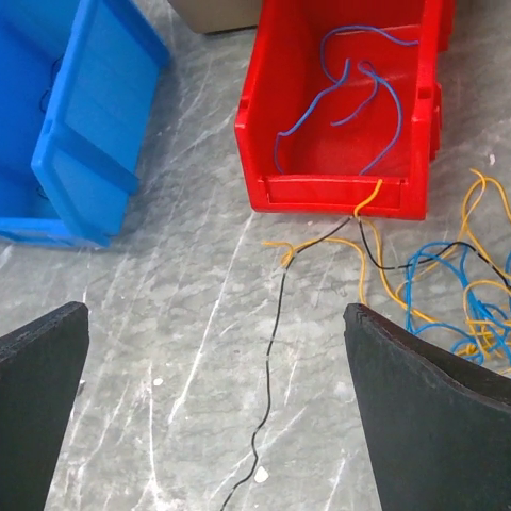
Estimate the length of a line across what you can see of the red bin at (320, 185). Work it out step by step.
Physical size ~ 12.4 cm
Edge pixels: (241, 99), (439, 110)
Size in the image = sqrt((439 - 241)**2 + (110 - 99)**2) = 198 px
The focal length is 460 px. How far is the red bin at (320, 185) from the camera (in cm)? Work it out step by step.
Distance from the camera = focal length * physical size / size in the image = 460 * 12.4 / 198 = 28.8 cm
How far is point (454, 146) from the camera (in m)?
0.322
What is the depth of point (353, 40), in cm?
37.4
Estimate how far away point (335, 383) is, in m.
0.311
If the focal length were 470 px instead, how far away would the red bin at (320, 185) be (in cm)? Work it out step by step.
Distance from the camera = focal length * physical size / size in the image = 470 * 12.4 / 198 = 29.4 cm
